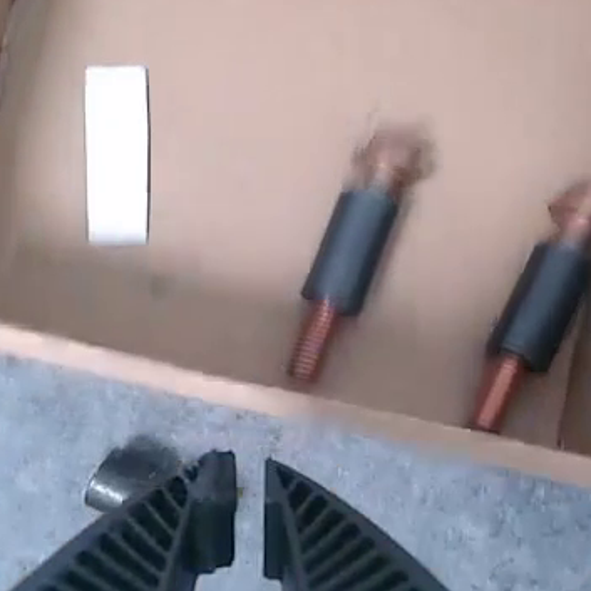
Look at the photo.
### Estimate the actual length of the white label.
5.3 cm

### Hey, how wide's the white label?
1.9 cm

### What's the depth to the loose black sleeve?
20.0 cm

